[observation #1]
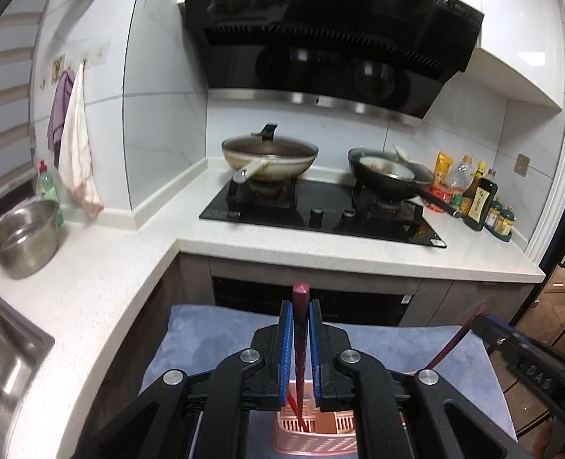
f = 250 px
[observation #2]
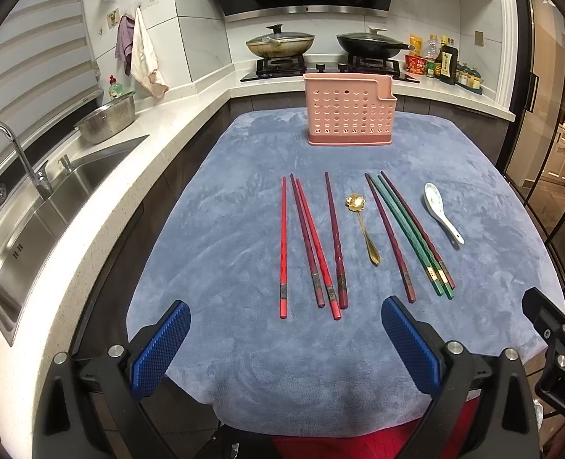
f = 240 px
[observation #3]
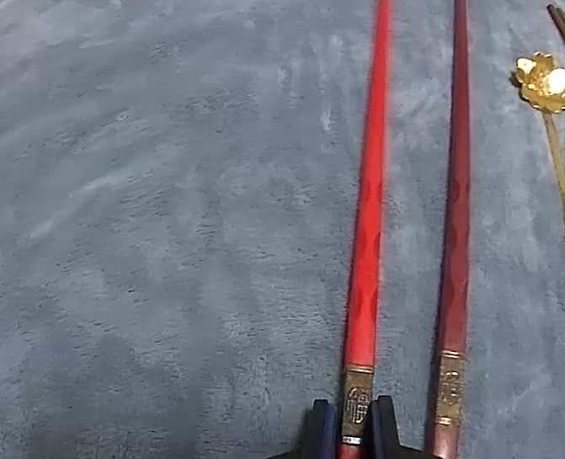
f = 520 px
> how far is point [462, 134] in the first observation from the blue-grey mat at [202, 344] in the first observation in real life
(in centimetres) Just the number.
130.1
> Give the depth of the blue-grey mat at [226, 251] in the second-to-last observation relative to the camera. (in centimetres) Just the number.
30.4
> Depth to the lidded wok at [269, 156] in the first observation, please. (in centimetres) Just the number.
69.0
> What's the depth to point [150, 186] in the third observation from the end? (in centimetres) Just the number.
66.6
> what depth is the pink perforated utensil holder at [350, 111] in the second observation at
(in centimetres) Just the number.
40.0
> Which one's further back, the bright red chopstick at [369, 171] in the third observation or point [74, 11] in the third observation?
point [74, 11] in the third observation
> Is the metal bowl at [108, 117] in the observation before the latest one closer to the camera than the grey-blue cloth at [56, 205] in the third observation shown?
no
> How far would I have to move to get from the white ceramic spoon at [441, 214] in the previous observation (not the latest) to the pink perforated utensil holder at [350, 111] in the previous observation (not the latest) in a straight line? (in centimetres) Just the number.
25.7
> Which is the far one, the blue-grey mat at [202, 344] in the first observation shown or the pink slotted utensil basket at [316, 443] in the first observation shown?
blue-grey mat
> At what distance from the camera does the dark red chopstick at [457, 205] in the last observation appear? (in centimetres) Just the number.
15.6
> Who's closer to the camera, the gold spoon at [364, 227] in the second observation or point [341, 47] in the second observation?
gold spoon at [364, 227] in the second observation
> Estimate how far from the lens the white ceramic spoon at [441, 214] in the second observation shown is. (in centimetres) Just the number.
29.1
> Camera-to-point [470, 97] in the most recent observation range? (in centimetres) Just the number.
18.8
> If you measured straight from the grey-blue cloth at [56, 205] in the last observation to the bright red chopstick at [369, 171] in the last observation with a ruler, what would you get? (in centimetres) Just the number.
9.9
